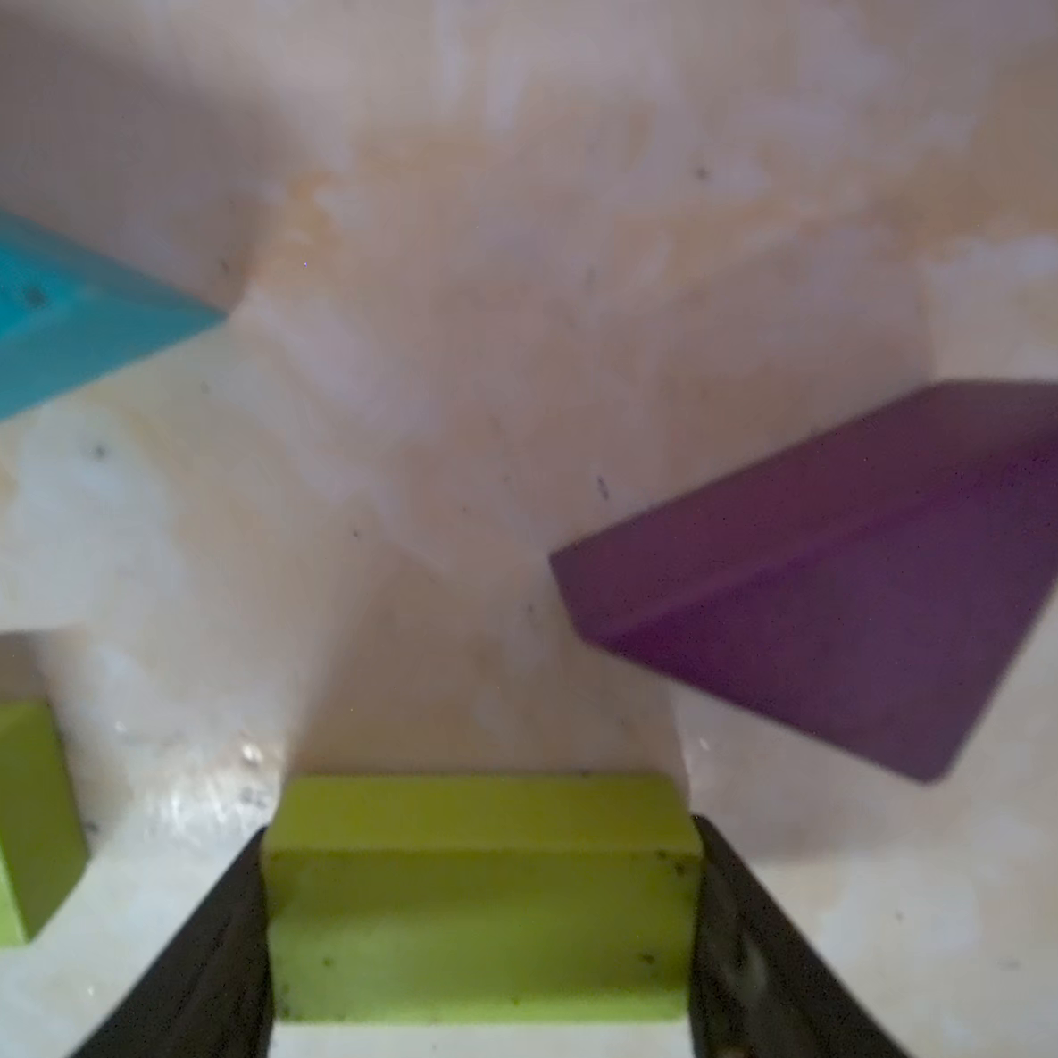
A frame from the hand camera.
- How far away from the viewer does the lime block sit?
- 82 millimeters
- Please estimate the real-world length of the lime block, taking its longest visible dimension.
- 58 millimeters
